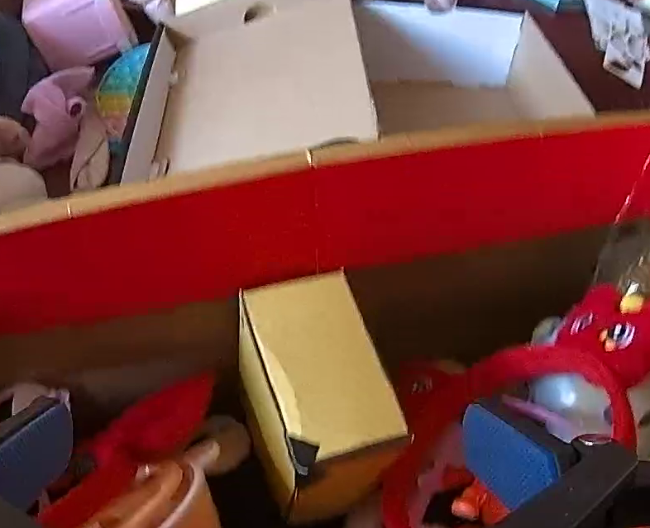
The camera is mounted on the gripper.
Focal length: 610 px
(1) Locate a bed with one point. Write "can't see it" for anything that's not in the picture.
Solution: can't see it
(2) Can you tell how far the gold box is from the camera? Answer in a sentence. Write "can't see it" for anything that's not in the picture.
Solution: The camera's distance to the gold box comes out to 28.3 cm.
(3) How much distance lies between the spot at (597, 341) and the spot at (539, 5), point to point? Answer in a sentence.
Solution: The distance from the spot at (597, 341) to the spot at (539, 5) is 101.7 cm.
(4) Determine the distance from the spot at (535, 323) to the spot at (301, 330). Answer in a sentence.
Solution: Measured in 3D, the distance from the spot at (535, 323) to the spot at (301, 330) is 18.8 cm.
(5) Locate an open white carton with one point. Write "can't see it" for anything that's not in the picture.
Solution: (278, 84)
